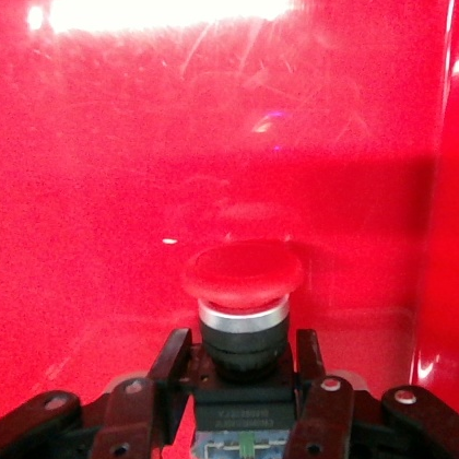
Give me the width of the red button @ (242, 274), please. (Unit: inches) That'd be about 1.5 inches.
What distance separates the red button @ (242, 274) from the camera (inches)? 5.2 inches or so.
How far from the camera would you say the red tray @ (128, 116) is (inches)? It's about 6.0 inches away.
